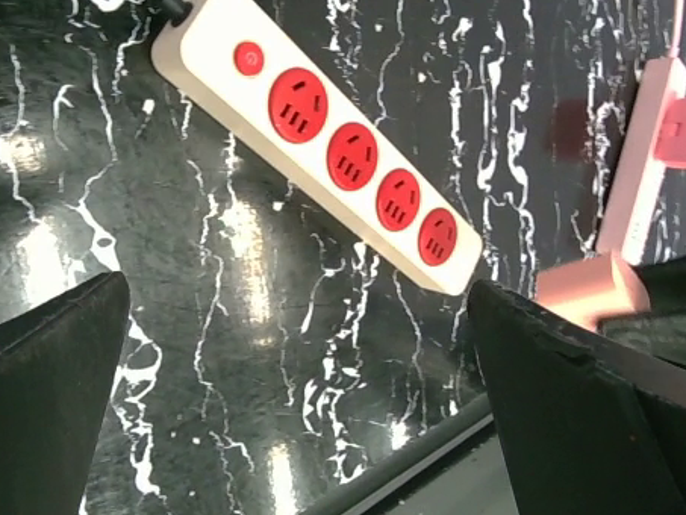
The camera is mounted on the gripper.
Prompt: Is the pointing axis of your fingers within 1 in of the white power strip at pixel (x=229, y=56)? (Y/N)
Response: N

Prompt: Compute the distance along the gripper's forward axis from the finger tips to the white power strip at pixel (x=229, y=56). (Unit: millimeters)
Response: 143 mm

